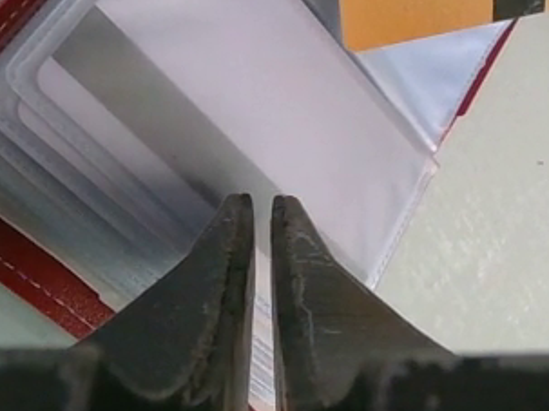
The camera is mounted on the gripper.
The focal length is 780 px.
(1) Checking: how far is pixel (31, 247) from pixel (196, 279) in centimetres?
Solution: 5.6
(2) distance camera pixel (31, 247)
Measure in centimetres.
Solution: 14.5
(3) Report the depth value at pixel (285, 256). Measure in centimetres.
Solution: 11.1
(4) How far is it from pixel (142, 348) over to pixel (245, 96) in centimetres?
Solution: 8.3
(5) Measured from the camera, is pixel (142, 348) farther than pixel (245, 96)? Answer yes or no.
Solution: no
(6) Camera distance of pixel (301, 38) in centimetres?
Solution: 16.3
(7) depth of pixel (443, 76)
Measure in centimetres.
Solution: 19.6
